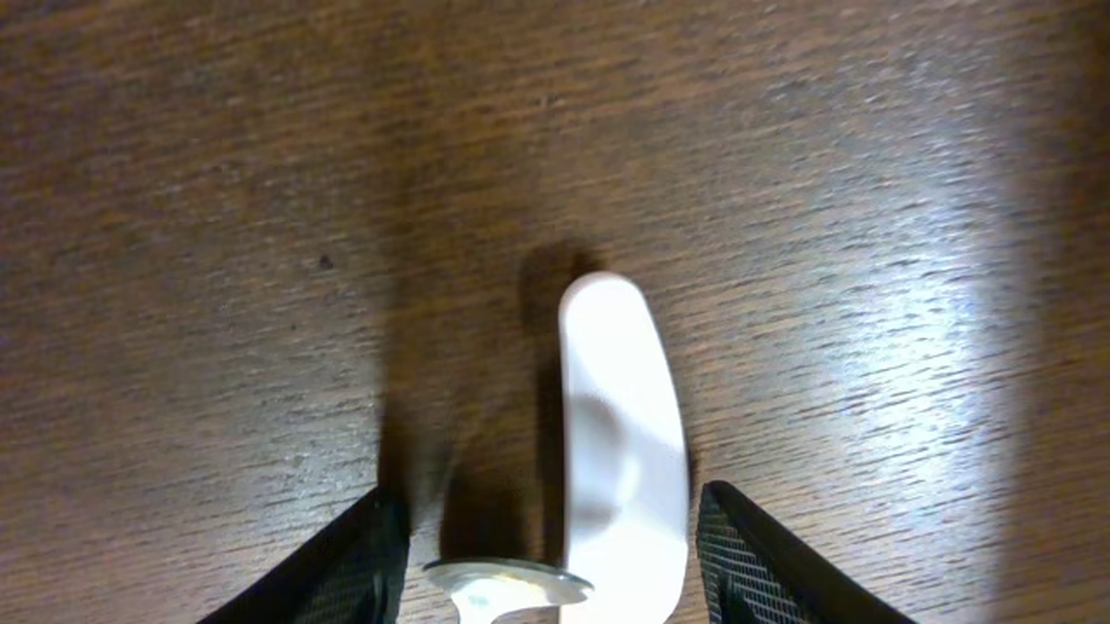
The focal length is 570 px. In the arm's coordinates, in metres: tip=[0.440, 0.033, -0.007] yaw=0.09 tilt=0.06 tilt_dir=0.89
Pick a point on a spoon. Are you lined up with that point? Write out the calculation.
Spoon: pixel (495, 588)
Where the gripper would land: (549, 495)
Error right in the image ≈ -0.009 m
Error up in the image ≈ -0.013 m
Image right, in the arm's axes = (cos(yaw), sin(yaw)) = (cos(0.09), sin(0.09)) = (0.996, 0.090)
Image up, in the arm's axes = (-sin(yaw), cos(yaw)) = (-0.090, 0.996)
Move = error right · image right + error up · image up = -0.009 · (0.996, 0.090) + (-0.013) · (-0.090, 0.996) = (-0.008, -0.014) m
Target = tip + move = (0.440, 0.033) + (-0.008, -0.014) = (0.432, 0.019) m
Distance to move = √((-0.008)² + (-0.014)²) = 0.016 m
Lined up (within 0.02 m)? 0.016 < 0.02, so yes
